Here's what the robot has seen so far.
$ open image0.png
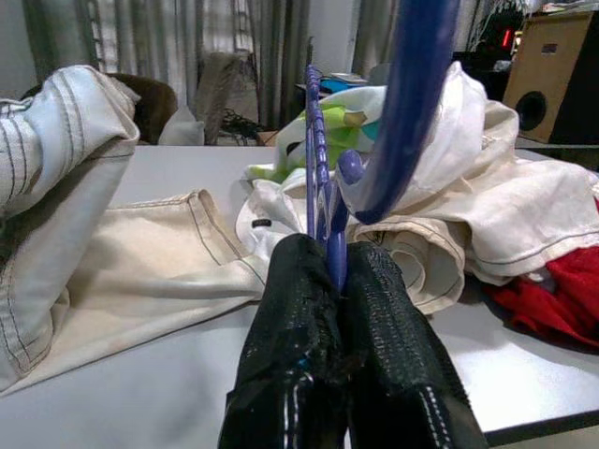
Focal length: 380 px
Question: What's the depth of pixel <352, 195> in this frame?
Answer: 6.6 cm.

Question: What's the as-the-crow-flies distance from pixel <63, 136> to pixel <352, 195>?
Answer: 19.9 cm.

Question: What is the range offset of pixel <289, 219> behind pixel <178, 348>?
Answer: 12.6 cm.

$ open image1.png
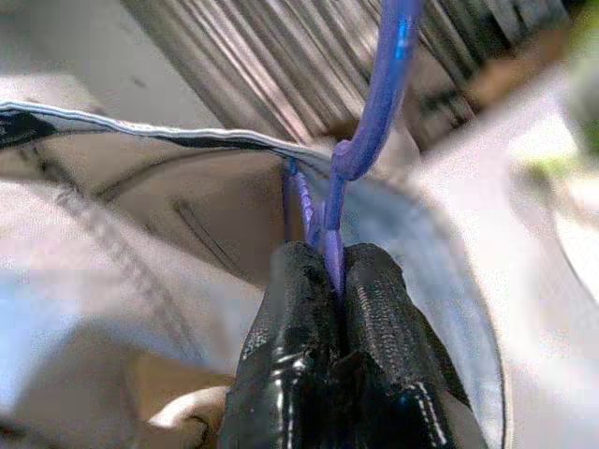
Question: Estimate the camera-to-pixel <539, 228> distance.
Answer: 34.4 cm.

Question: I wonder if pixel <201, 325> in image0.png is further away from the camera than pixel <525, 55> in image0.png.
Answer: No.

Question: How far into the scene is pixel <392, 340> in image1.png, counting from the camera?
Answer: 6.1 cm.

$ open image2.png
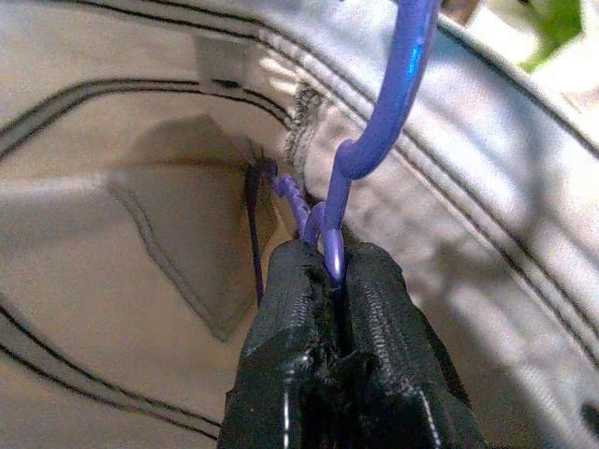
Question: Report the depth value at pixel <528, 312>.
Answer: 8.7 cm.

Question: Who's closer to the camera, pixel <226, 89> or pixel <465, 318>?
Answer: Pixel <465, 318>.

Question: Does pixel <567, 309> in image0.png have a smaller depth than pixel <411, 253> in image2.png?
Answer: No.

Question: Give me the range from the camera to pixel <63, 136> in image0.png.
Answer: 20.4 cm.

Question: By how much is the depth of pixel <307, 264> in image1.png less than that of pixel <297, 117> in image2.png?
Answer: 4.1 cm.

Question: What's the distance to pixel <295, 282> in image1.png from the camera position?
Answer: 7.2 cm.

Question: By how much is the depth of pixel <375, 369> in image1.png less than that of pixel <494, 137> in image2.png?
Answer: 2.7 cm.

